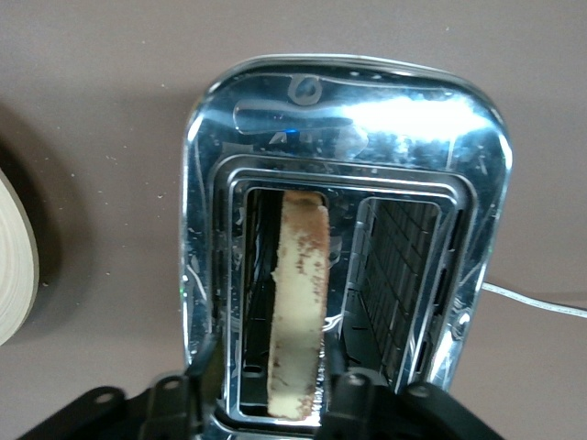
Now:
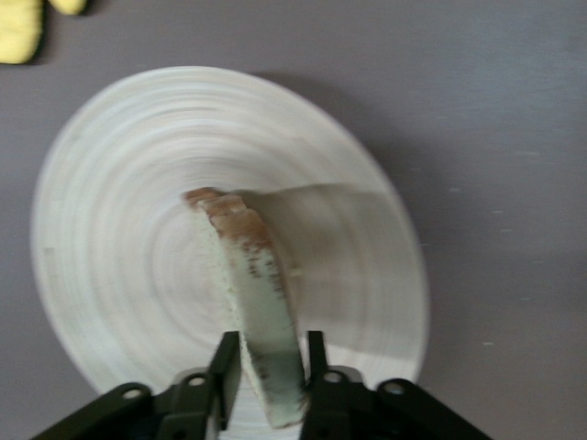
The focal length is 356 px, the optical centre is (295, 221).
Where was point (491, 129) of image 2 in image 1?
[87, 138]
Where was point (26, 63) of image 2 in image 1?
out of view
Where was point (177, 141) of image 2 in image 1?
out of view
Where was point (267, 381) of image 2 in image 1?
moved
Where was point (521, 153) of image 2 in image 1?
[106, 156]
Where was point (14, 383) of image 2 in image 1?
out of view
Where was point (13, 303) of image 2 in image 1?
out of view
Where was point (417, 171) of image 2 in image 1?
[47, 159]
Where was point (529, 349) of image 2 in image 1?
[129, 275]
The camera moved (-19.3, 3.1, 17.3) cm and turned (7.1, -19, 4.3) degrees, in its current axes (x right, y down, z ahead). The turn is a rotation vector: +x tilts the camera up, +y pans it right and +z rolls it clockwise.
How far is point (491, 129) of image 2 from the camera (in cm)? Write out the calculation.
In image 1: (87, 138)
Lens distortion: small
With the camera's turn undone = (87, 138) rotated by (-7.1, 19, -4.3) degrees = (223, 200)
Shift in x = 223 - 491 = -268 px
Pixels from centre = 223 - 295 = -72 px
Depth = (focal length * move right - pixels from centre * move ahead) / shift = (356 * (-19.3) - (-72) * 17.3) / (-268) = (-6870.8 - (-1245.6)) / (-268) = -5625.2 / (-268) = 21.0 cm
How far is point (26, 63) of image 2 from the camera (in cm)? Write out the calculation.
In image 1: out of view, so can't triangulate
Depth ~ 29.4 cm
